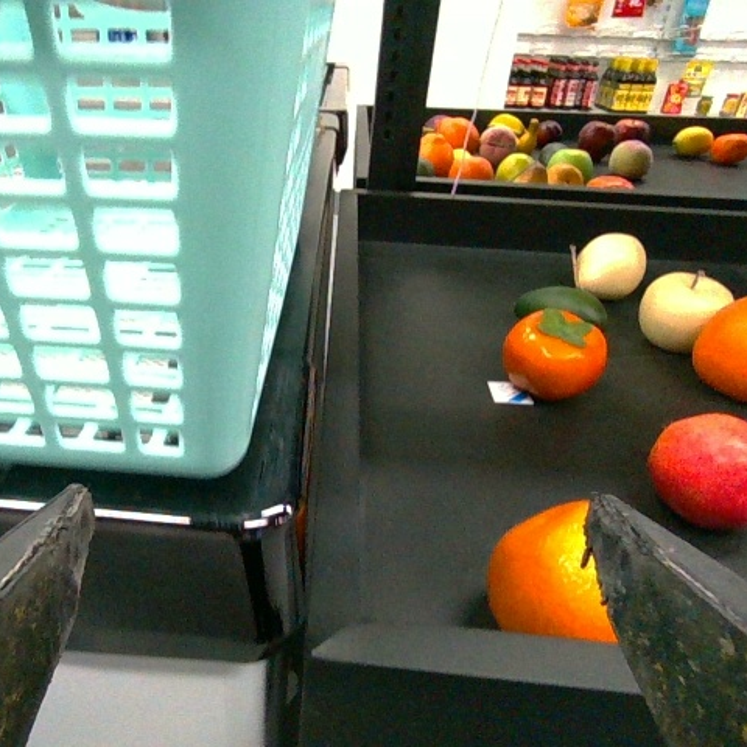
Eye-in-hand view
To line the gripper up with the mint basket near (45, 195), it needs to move 0.066 metres left.
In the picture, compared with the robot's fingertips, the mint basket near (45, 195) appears higher.
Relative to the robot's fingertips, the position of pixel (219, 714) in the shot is lower.
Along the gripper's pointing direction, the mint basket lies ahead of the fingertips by 0.075 metres.
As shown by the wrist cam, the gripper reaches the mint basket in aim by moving up.
